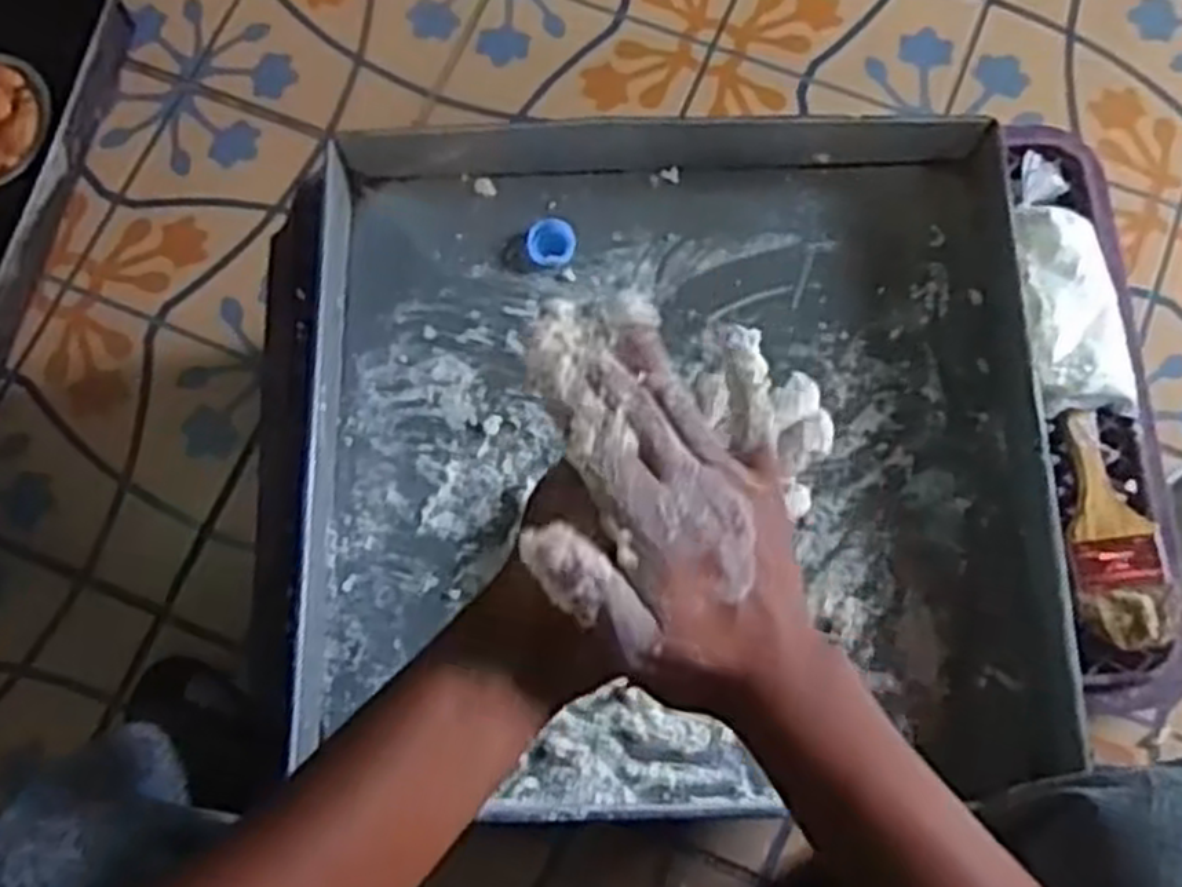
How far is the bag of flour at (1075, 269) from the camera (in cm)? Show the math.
Edge pixels: (1038, 153), (1092, 410)
Real size ≈ 17.5 cm
Size in the image = √((1092 − 1038)² + (410 − 153)²) = 263 px
Focal length ≈ 1070 px
Depth = focal length × real size / size in the image = 1070 × 17.5 / 263 = 71.2 cm
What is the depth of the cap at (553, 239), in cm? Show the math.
Edge pixels: (523, 243), (576, 243)
Real size ≈ 3.7 cm
Size in the image = 576 − 523 = 53 px
Depth = focal length × real size / size in the image = 1070 × 3.7 / 53 = 74.7 cm
